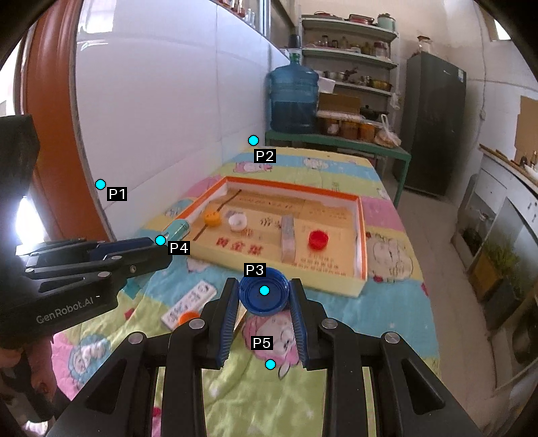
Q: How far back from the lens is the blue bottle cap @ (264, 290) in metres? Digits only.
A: 0.122
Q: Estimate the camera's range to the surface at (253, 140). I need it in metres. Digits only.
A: 0.890
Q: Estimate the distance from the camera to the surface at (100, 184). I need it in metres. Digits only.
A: 0.255
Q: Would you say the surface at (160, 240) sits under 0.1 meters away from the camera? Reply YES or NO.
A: NO
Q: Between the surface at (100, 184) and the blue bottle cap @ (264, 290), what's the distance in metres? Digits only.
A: 0.320
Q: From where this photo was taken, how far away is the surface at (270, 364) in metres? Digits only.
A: 0.177
